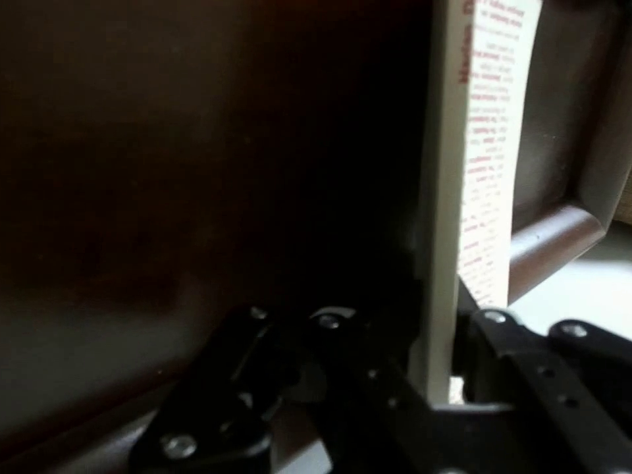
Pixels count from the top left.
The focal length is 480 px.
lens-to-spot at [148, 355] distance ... 14.4 cm.
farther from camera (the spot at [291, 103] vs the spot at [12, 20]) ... The spot at [291, 103].
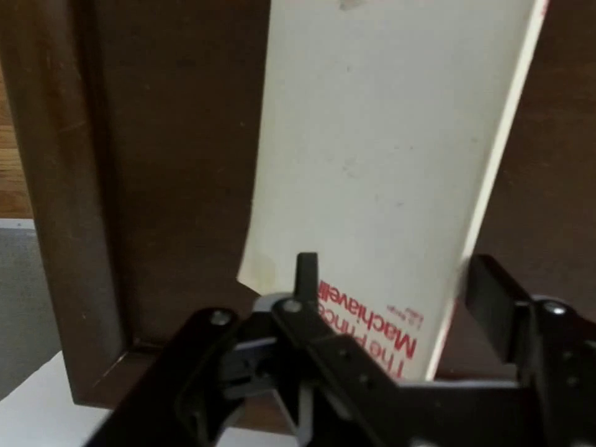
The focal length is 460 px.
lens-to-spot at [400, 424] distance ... 7.3 cm.
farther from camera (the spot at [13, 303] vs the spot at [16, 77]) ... The spot at [13, 303].
